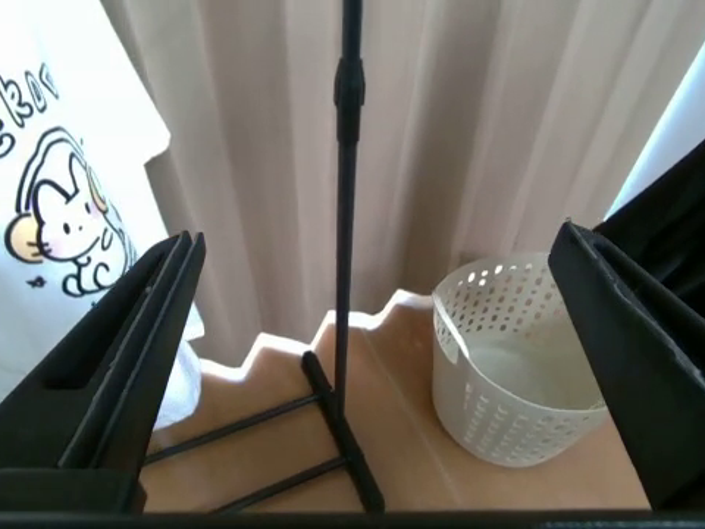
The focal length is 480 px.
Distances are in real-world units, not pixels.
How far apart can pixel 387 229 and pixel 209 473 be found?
669mm

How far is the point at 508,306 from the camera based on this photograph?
1.19m

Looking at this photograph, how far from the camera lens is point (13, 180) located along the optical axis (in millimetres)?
432

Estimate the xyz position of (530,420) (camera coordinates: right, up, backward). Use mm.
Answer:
(316, -279, -866)

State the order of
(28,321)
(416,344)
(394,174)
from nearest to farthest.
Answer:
(28,321) → (394,174) → (416,344)

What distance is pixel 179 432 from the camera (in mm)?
1111

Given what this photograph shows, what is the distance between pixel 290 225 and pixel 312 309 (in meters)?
0.28

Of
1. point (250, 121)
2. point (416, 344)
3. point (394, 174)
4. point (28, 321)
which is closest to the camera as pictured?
point (28, 321)

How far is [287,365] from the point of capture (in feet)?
4.11

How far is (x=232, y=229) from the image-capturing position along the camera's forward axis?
937 mm

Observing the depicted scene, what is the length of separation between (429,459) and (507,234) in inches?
24.92

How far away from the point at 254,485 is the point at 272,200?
0.61m

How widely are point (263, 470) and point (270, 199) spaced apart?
23.56 inches

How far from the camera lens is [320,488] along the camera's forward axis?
1.03m

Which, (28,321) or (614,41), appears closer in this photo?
(28,321)

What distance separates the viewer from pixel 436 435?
3.707 feet

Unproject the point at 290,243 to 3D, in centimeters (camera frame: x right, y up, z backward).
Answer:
(-12.9, 4.4, -98.2)

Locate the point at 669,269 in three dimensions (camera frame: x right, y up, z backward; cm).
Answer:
(36.1, -0.6, -55.7)

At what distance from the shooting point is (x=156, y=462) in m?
1.06

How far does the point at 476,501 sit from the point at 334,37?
3.118ft

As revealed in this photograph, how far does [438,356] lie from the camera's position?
97.6 cm

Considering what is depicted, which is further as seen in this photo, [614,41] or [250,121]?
[614,41]
